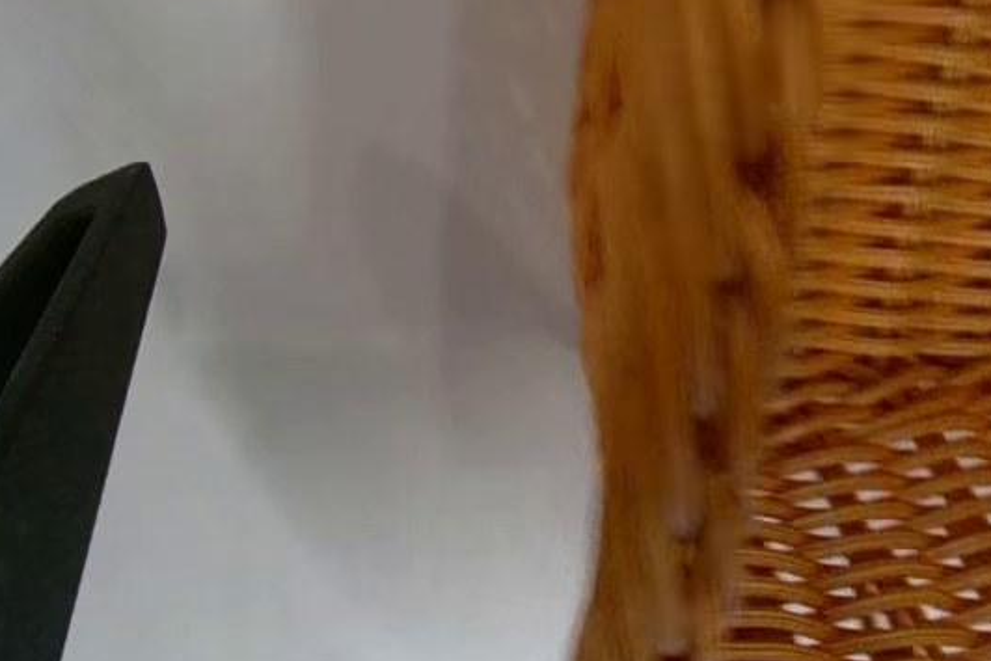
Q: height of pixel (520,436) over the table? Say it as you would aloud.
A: zero inches
